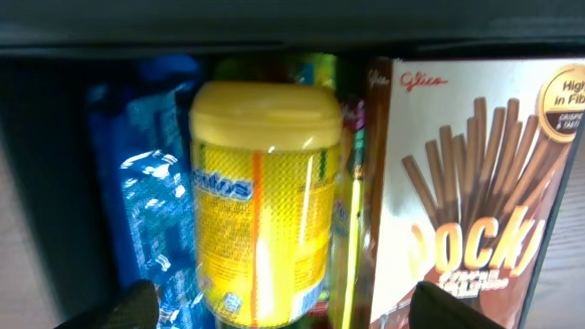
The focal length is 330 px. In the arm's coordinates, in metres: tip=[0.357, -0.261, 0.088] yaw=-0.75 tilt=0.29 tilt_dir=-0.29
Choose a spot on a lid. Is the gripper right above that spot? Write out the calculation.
Lid: at (252, 116)
Spot straight below the gripper: (263, 259)
Offset right in the picture ≈ -0.002 m
Offset up in the picture ≈ 0.050 m
Picture right, in the arm's axes = (cos(yaw), sin(yaw)) = (cos(-0.75), sin(-0.75)) = (0.732, -0.682)
Picture up, in the arm's axes = (-sin(yaw), cos(yaw)) = (0.682, 0.732)
Move = offset right × picture right + offset up × picture up = -0.002 × (0.732, -0.682) + 0.050 × (0.682, 0.732) = (0.033, 0.038) m
Goal = tip + move = (0.357, -0.261) + (0.033, 0.038) = (0.390, -0.223) m
Length of the move = √(0.033² + 0.038²) = 0.050 m
Lined up (within 0.02 m)? 0.050 ≥ 0.02, so no
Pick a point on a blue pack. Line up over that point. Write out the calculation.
Blue pack: at (139, 104)
Spot straight below the gripper: (263, 259)
Offset right in the picture ≈ -0.039 m
Offset up in the picture ≈ 0.051 m
Picture right, in the arm's axes = (cos(yaw), sin(yaw)) = (cos(-0.75), sin(-0.75)) = (0.732, -0.682)
Picture up, in the arm's axes = (-sin(yaw), cos(yaw)) = (0.682, 0.732)
Move = offset right × picture right + offset up × picture up = -0.039 × (0.732, -0.682) + 0.051 × (0.682, 0.732) = (0.006, 0.064) m
Goal = tip + move = (0.357, -0.261) + (0.006, 0.064) = (0.363, -0.197) m
Length of the move = √(0.006² + 0.064²) = 0.064 m
Lined up before the move (within 0.02 m)? 0.064 ≥ 0.02, so no
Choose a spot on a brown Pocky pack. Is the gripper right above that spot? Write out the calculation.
Brown Pocky pack: at (475, 120)
Spot straight below the gripper: (263, 259)
Offset right in the picture ≈ 0.063 m
Offset up in the picture ≈ 0.049 m
Picture right, in the arm's axes = (cos(yaw), sin(yaw)) = (cos(-0.75), sin(-0.75)) = (0.732, -0.682)
Picture up, in the arm's axes = (-sin(yaw), cos(yaw)) = (0.682, 0.732)
Move = offset right × picture right + offset up × picture up = 0.063 × (0.732, -0.682) + 0.049 × (0.682, 0.732) = (0.080, -0.007) m
Goal = tip + move = (0.357, -0.261) + (0.080, -0.007) = (0.437, -0.268) m
Length of the move = √(0.080² + (-0.007)²) = 0.080 m
Lined up (within 0.02 m)? 0.080 ≥ 0.02, so no
